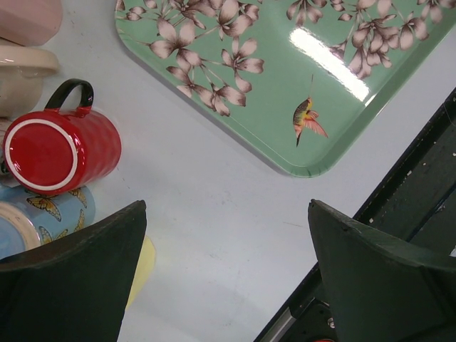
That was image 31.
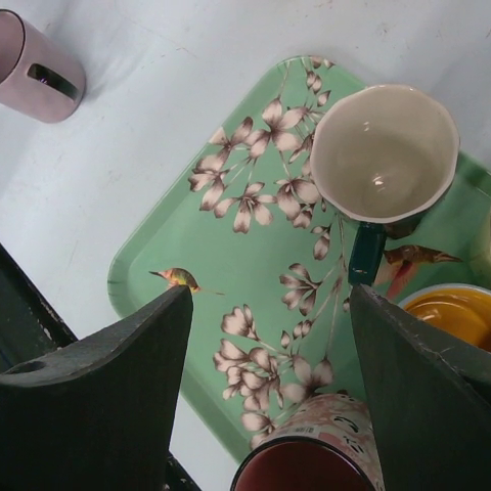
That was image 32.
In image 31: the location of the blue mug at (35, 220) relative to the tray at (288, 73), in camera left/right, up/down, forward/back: 0.251 m left, 0.161 m down and 0.065 m back
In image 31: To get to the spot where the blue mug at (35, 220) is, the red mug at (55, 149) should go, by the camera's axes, 0.016 m left, 0.066 m down and 0.004 m back.
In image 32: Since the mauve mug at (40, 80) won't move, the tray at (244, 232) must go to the left in the image to meet it.
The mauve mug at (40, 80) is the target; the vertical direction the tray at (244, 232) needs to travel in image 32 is up.
